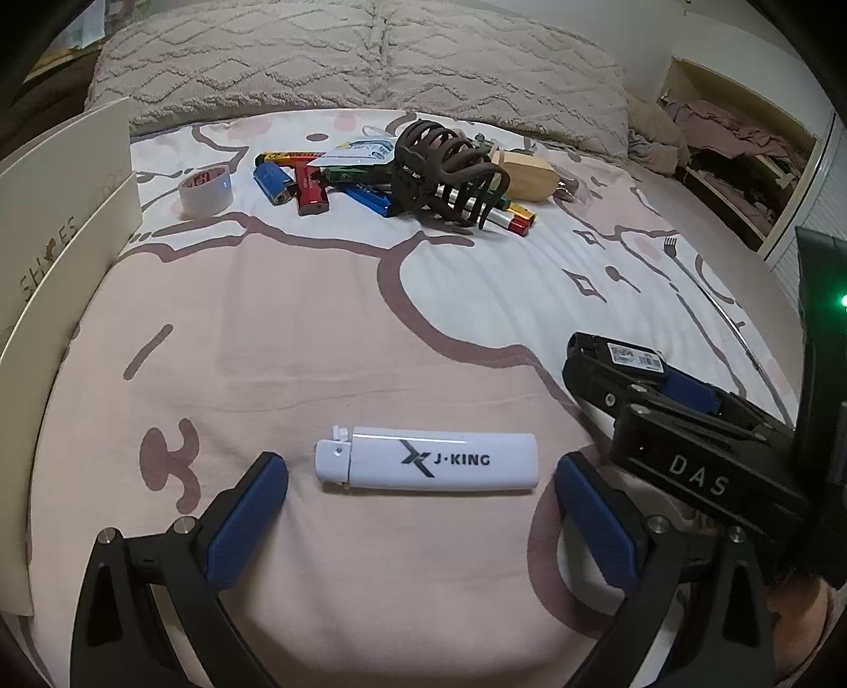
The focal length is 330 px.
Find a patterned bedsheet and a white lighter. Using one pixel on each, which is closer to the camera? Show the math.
Patterned bedsheet: at (251, 328), depth ≈ 13.2 cm
White lighter: at (377, 459), depth ≈ 10.1 cm
Comparison: 10.1 < 13.2
Closer to the camera: white lighter
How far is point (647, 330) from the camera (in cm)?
18.9
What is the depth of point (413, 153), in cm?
18.1
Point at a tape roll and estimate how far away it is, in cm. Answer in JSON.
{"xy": [207, 192], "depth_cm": 17.4}
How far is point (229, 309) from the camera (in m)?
0.14
